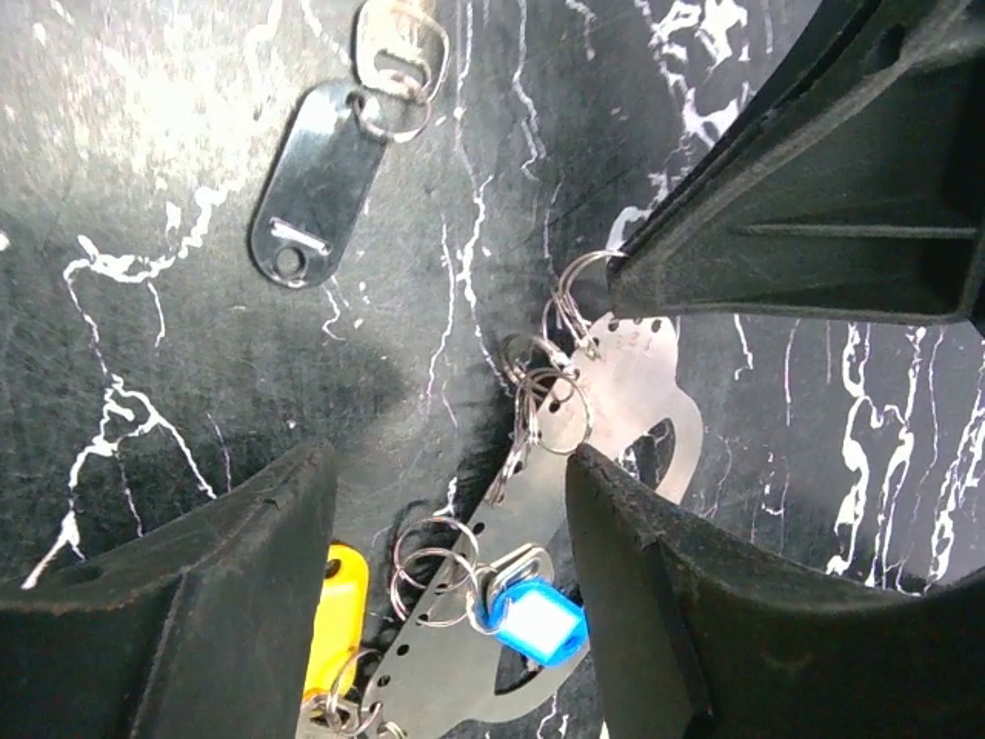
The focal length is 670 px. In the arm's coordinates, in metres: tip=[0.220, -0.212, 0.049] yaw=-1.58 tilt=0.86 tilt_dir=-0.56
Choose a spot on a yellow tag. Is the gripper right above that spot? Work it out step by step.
Yellow tag: pixel (342, 608)
Where the gripper would land: (387, 425)
Offset right in the image: about -0.015 m
Offset up in the image: about -0.047 m
Image right, in the arm's axes = (cos(yaw), sin(yaw)) = (cos(-1.58), sin(-1.58)) = (-0.009, -1.000)
Image up, in the arm's axes = (-sin(yaw), cos(yaw)) = (1.000, -0.009)
Move = offset right * image right + offset up * image up = -0.015 * (-0.009, -1.000) + (-0.047) * (1.000, -0.009) = (-0.047, 0.015) m
Target = tip + move = (0.220, -0.212) + (-0.047, 0.015) = (0.173, -0.197) m
Length of the move = sqrt((-0.047)^2 + 0.015^2) = 0.049 m
Lined up (within 0.02 m)? 0.049 >= 0.02, so no
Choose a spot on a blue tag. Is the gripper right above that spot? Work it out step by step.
Blue tag: pixel (540, 624)
Where the gripper would land: (387, 425)
Offset right in the image: about 0.049 m
Offset up in the image: about -0.069 m
Image right, in the arm's axes = (cos(yaw), sin(yaw)) = (cos(-1.58), sin(-1.58)) = (-0.009, -1.000)
Image up, in the arm's axes = (-sin(yaw), cos(yaw)) = (1.000, -0.009)
Move = offset right * image right + offset up * image up = 0.049 * (-0.009, -1.000) + (-0.069) * (1.000, -0.009) = (-0.069, -0.048) m
Target = tip + move = (0.220, -0.212) + (-0.069, -0.048) = (0.151, -0.260) m
Length of the move = sqrt((-0.069)^2 + (-0.048)^2) = 0.084 m
Lined up (within 0.02 m)? 0.084 >= 0.02, so no
